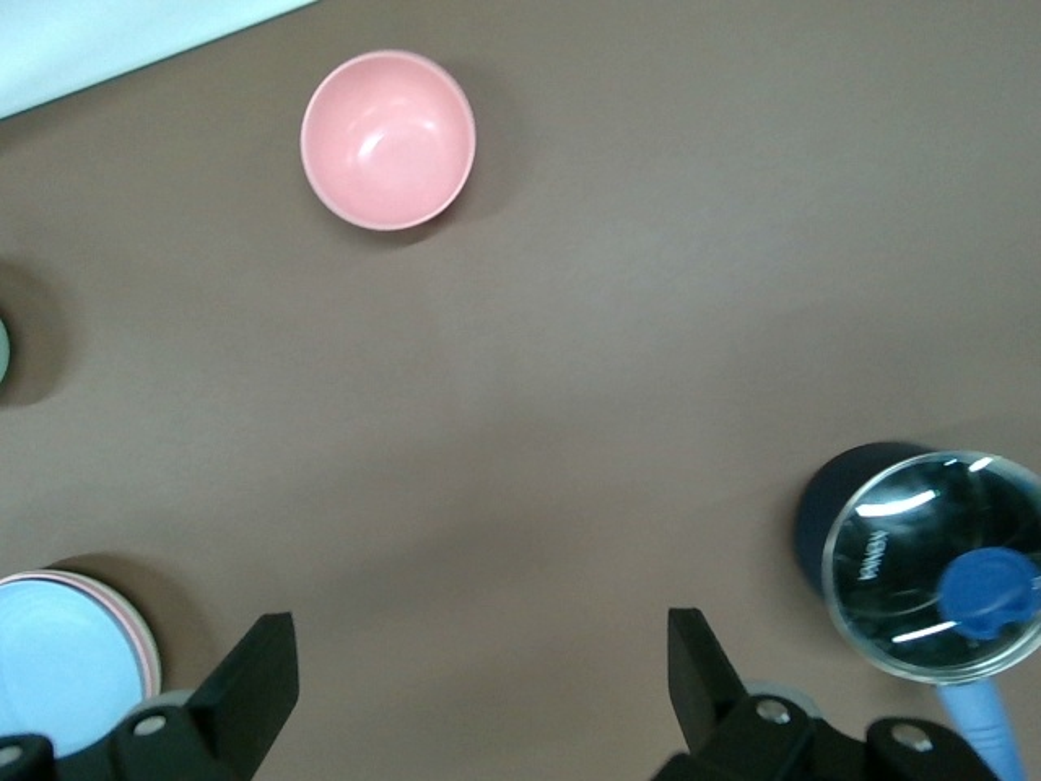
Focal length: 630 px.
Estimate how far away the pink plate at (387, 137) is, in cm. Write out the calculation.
Real size ≈ 13.9 cm
Edges: (387, 51), (387, 230)
Apparent size = 230 - 51 = 179 px
Depth = focal length × real size / apparent size = 630 × 13.9 / 179 = 48.9 cm
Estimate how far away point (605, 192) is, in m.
0.529
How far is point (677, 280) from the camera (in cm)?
53.1
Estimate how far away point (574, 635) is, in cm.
56.3
